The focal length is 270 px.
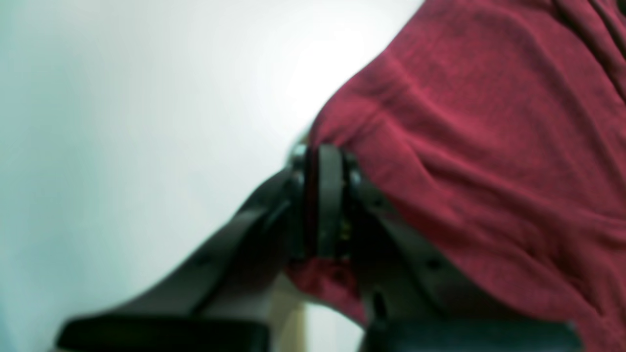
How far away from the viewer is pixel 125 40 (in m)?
0.13

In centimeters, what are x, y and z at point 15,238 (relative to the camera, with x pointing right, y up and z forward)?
(-13.3, -2.6, 11.3)

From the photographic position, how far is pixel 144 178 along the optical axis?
12.9cm

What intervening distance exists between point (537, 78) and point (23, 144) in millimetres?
282

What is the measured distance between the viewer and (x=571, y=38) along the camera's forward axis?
178 millimetres

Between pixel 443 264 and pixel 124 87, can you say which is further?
pixel 124 87

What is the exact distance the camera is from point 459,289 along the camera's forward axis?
0.185 ft

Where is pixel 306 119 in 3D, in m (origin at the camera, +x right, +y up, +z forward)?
(-0.007, 0.034, 0.149)

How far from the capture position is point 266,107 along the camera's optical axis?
0.14m

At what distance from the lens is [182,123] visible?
5.29 inches

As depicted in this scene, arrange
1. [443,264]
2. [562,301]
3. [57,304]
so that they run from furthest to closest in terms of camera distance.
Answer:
[562,301] → [57,304] → [443,264]

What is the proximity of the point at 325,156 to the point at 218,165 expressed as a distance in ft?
0.20

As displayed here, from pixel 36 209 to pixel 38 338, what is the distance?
5.7 cm

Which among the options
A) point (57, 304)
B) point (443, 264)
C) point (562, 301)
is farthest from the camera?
point (562, 301)

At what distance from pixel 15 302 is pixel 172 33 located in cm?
14.3

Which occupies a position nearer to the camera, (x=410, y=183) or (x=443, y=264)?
(x=443, y=264)

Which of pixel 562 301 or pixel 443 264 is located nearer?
pixel 443 264

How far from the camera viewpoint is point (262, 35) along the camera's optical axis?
0.14m

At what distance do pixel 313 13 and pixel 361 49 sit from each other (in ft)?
0.11

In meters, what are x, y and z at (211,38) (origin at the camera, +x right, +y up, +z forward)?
(-0.056, 0.074, 0.139)

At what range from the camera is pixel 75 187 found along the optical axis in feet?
0.40

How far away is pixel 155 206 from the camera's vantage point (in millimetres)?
129

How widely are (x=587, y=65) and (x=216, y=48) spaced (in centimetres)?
24.0
